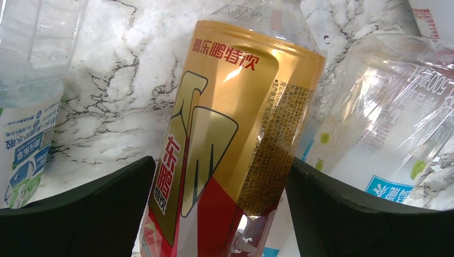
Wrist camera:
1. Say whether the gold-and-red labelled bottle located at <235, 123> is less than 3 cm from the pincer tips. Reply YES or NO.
NO
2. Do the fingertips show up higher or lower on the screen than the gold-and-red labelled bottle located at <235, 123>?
lower
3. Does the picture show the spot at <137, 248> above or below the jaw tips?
below
